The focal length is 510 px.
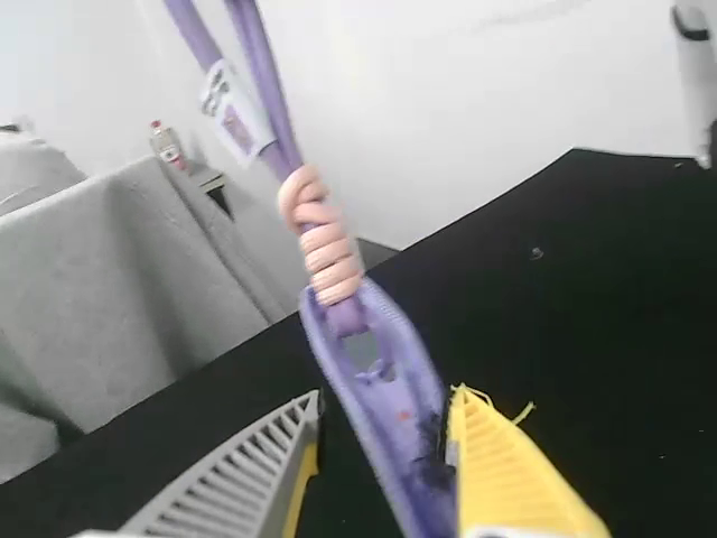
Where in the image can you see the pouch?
[381,381]

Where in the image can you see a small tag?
(230, 107)

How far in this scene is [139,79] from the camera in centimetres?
195.1

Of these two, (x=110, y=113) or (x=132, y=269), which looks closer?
(x=132, y=269)

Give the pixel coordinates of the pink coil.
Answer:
(319,241)

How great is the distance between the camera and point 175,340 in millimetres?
682

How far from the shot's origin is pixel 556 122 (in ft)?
3.313

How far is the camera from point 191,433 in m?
0.525

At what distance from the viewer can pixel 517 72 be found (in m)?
1.035

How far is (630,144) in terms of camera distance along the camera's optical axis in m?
0.890

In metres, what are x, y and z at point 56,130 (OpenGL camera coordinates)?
(-1.085, 0.500, -1.916)

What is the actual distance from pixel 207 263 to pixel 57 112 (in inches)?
62.16

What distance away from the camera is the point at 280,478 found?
0.093 m

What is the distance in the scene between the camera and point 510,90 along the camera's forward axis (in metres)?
1.072

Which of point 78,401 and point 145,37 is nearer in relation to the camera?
point 78,401

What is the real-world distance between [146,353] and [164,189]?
215 millimetres

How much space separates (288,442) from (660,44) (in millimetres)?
902

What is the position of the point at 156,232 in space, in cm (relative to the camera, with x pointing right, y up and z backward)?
(-24.8, 4.1, -66.7)

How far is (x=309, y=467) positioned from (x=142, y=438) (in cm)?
49.9
